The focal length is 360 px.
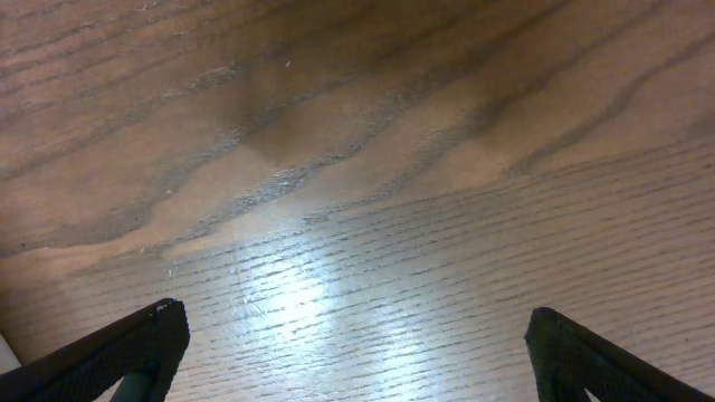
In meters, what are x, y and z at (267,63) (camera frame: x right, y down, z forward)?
(-0.031, -0.049, 0.130)

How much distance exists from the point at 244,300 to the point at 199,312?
0.073 ft

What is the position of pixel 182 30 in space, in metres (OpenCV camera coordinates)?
(-0.061, -0.060, 0.128)

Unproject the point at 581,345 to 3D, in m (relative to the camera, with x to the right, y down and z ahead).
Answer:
(0.047, 0.030, 0.074)

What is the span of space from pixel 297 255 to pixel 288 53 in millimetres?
79

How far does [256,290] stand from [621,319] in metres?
0.158

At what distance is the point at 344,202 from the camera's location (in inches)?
5.68

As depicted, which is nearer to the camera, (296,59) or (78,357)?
(78,357)

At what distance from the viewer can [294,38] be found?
12.7 centimetres

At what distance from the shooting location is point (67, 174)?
0.146m

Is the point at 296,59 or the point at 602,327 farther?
the point at 602,327

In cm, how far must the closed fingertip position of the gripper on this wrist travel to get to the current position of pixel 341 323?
6.9

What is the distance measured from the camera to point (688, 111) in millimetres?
128

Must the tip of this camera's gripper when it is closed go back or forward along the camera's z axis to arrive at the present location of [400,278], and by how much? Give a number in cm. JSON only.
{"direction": "forward", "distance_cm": 5.8}

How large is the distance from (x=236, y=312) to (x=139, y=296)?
0.045 meters

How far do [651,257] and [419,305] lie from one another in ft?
0.313

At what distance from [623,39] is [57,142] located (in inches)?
8.36

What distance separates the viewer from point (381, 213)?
0.145 m

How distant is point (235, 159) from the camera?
14.1cm

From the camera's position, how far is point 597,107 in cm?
12.9

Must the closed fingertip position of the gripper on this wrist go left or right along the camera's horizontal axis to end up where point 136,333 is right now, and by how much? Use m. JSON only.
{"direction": "left", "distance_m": 0.047}

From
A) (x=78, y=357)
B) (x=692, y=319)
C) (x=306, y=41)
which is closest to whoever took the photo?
(x=78, y=357)

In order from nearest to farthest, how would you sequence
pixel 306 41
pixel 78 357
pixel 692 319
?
1. pixel 78 357
2. pixel 306 41
3. pixel 692 319

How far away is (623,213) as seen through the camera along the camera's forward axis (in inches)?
5.51

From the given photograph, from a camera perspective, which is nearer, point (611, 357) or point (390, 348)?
point (611, 357)

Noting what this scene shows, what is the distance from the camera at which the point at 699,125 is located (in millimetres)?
129

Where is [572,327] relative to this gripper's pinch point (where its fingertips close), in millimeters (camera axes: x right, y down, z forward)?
(48, -7, -16)
